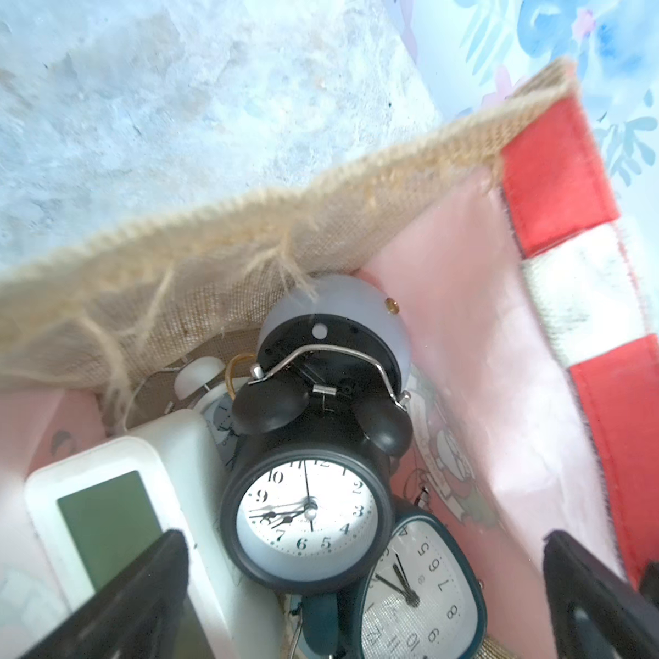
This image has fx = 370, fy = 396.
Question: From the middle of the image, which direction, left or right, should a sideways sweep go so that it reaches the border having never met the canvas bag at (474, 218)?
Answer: left

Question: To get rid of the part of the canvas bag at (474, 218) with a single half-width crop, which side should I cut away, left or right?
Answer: right

